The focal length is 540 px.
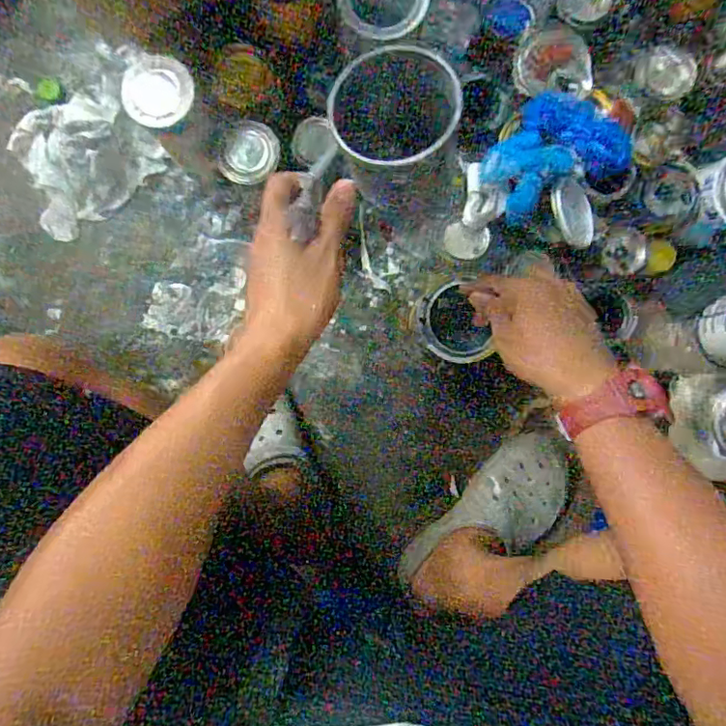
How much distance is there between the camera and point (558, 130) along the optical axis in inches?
25.79

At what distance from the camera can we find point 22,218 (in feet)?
2.47

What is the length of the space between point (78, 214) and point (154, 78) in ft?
0.91

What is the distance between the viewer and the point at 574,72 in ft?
2.21

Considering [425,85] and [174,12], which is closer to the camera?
[174,12]

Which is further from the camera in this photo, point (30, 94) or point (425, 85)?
point (30, 94)

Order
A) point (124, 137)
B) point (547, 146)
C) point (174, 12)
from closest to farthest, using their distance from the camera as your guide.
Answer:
point (174, 12) → point (547, 146) → point (124, 137)

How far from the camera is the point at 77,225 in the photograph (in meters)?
0.75

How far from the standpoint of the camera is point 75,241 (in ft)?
2.48

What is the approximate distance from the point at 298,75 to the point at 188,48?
12.9 centimetres

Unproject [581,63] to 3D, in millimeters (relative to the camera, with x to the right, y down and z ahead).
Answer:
(275, -377, 676)

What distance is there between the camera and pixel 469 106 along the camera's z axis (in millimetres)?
660

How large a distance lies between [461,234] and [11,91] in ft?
2.10

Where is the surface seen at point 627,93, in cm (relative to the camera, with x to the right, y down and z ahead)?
(33.5, -34.2, 68.2)

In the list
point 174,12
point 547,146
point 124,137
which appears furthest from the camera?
point 124,137

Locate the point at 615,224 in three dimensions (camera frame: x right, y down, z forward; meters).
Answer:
(0.325, -0.178, 0.693)

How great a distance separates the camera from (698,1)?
0.65 meters

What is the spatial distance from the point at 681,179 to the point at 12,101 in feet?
2.90

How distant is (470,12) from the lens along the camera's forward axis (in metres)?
0.67

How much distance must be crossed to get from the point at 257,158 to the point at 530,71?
1.162ft

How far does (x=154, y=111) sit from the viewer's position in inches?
22.14

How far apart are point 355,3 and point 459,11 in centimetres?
13.4
